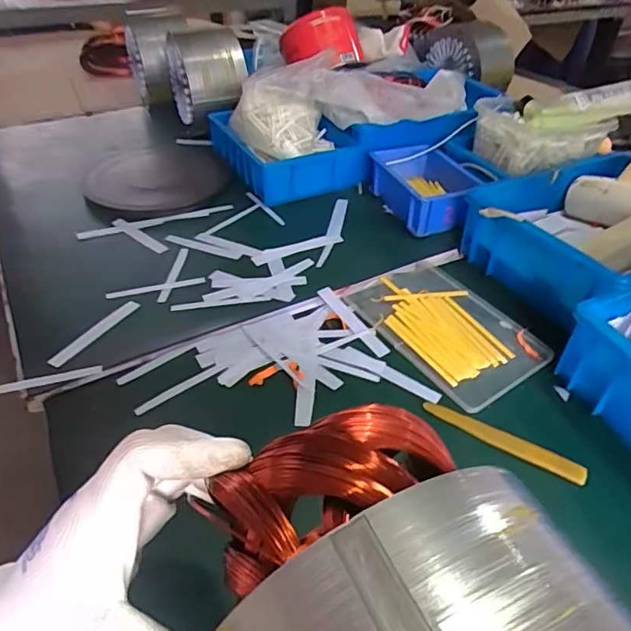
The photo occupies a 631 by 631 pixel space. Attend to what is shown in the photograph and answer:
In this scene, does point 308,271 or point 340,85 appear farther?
point 340,85

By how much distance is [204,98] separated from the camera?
0.773 meters

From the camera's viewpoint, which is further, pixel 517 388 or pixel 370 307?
pixel 370 307

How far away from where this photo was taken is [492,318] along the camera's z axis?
1.710ft

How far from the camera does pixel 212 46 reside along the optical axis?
2.504 feet

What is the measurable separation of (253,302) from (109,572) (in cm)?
32.6

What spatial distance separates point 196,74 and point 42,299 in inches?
16.18

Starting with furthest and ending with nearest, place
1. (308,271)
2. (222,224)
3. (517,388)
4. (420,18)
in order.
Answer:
1. (420,18)
2. (222,224)
3. (308,271)
4. (517,388)

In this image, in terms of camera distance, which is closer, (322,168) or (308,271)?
(308,271)

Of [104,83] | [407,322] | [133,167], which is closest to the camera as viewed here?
[407,322]

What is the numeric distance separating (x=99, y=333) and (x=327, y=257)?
25.1 cm

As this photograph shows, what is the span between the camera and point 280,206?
67.3 cm

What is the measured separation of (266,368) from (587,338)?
27.1 centimetres

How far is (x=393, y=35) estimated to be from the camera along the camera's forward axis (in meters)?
0.856

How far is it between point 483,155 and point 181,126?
1.629ft

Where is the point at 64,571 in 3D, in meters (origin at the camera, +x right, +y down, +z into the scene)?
(-0.104, 0.106, 0.217)

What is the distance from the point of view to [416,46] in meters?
1.017

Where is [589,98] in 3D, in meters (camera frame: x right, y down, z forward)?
(0.342, -0.270, 0.627)

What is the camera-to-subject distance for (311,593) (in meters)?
0.155

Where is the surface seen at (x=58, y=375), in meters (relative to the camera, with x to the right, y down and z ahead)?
(-0.217, 0.050, 0.438)

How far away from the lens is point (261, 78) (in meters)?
0.673

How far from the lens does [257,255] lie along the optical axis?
1.909ft

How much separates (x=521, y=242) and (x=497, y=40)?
596 mm
